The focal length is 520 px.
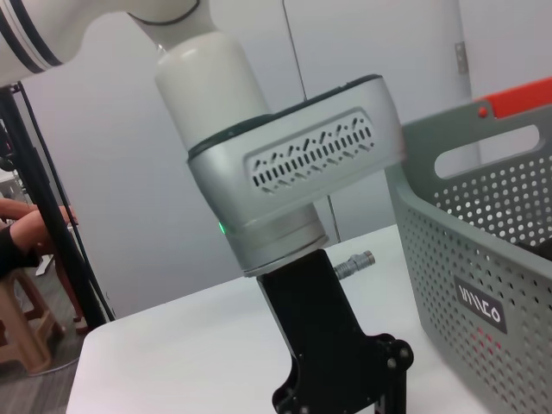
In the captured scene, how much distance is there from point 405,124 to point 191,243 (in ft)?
1.483

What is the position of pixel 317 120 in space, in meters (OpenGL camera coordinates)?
(0.021, 0.051, -0.295)

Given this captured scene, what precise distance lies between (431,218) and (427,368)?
0.166 meters

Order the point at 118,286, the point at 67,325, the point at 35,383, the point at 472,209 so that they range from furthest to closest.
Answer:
the point at 67,325 > the point at 35,383 > the point at 118,286 > the point at 472,209

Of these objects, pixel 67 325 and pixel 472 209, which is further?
pixel 67 325

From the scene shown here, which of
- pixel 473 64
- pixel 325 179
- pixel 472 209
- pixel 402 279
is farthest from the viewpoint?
pixel 473 64

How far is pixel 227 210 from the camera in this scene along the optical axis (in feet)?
0.978

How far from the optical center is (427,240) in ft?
1.284

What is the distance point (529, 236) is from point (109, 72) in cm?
57.7

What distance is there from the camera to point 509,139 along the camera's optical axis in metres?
0.716

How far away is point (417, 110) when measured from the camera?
0.790 m

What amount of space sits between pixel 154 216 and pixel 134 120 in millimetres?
150

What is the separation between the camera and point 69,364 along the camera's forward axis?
2.340m

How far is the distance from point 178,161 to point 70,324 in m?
2.245

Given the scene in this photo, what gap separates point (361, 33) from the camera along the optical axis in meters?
0.753

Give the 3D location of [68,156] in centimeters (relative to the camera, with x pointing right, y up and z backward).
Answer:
(-31.4, 7.9, -77.8)

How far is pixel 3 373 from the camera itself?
2.431 metres

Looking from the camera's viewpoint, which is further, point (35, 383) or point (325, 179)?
point (35, 383)

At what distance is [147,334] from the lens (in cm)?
65.1

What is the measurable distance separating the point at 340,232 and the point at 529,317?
55.6cm

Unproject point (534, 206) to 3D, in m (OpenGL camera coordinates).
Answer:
(0.251, 0.004, -0.523)

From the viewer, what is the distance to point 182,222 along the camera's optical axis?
2.668ft

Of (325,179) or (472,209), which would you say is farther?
(472,209)
